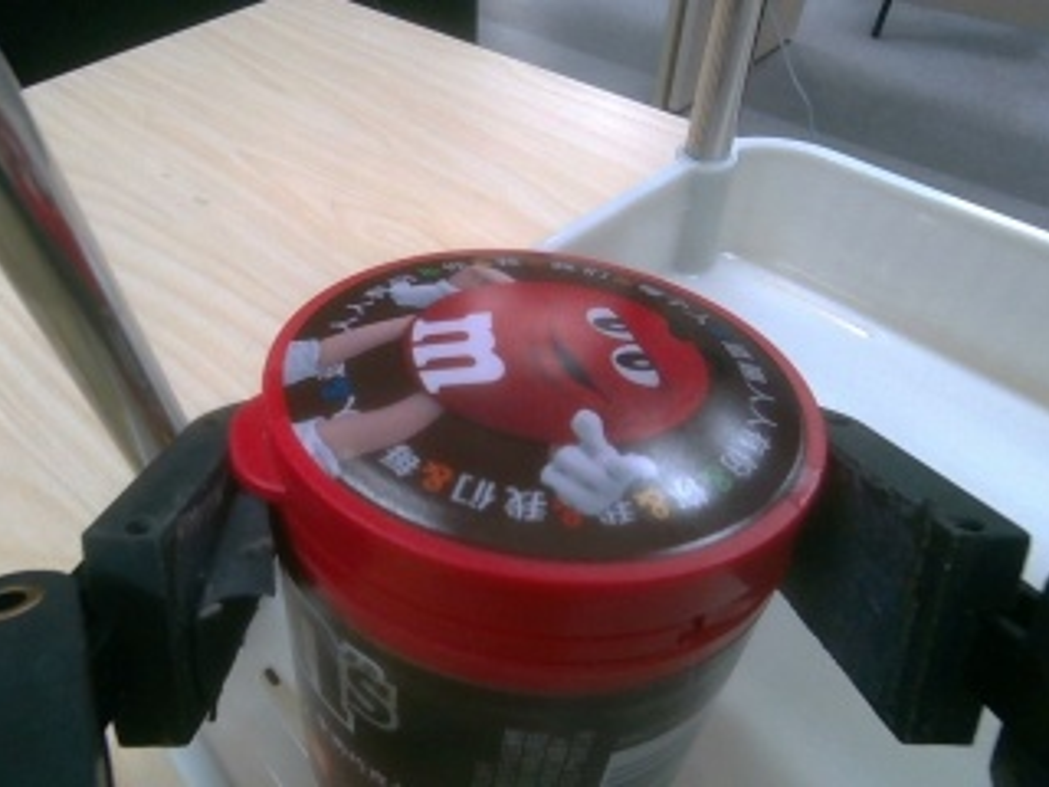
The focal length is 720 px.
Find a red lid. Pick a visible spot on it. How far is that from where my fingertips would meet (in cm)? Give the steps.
Where the fingertips would meet: pixel (507, 435), depth ≈ 11.2 cm
Red lid: pixel (526, 437), depth ≈ 7.0 cm
Ahead = object depth − fingertip depth = 7.0 − 11.2 = -4.2 cm
Right of the fingertips ≈ -0.1 cm
Down from the fingertips ≈ -0.2 cm
Straight-line distance = √(ahead² + right² + down²) = √((-4.2)² + (-0.1)² + (-0.2)²) = 4.2 cm
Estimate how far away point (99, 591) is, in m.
0.065
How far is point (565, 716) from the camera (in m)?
0.068
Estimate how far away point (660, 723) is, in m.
0.072
